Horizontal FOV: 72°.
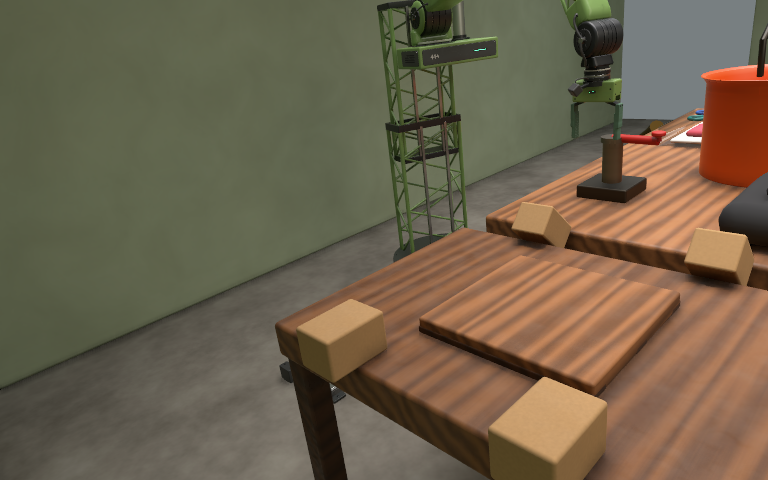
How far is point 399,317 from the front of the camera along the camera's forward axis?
105.7 cm

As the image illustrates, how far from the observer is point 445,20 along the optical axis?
2.048m

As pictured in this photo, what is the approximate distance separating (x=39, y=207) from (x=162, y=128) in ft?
2.135

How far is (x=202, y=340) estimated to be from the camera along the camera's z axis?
252.5 centimetres

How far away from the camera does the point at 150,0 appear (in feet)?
8.050

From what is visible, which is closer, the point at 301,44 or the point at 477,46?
the point at 477,46

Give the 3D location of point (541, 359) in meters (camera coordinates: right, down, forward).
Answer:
(0.244, 0.185, 0.818)

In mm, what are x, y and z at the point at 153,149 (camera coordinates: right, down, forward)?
(-1130, -444, 2585)

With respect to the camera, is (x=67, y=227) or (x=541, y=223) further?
(x=67, y=227)

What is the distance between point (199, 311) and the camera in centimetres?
282.0

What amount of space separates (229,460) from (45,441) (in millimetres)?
774

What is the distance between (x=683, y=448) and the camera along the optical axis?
66.4cm

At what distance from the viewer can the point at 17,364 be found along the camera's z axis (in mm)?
2349

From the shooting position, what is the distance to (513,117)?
4.657 m

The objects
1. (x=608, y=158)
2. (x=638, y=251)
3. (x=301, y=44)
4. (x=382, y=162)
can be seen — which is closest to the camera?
(x=638, y=251)

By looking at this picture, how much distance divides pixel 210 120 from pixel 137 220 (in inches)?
24.88

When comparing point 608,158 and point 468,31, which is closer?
point 608,158

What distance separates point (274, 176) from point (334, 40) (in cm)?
91.3

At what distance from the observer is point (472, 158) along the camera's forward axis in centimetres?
435.7

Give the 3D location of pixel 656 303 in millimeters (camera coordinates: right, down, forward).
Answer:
(480, 112, 929)

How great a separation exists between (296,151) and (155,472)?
6.346ft

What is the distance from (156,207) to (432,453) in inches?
71.83

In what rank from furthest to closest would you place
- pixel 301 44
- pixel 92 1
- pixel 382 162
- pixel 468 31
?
pixel 468 31 → pixel 382 162 → pixel 301 44 → pixel 92 1
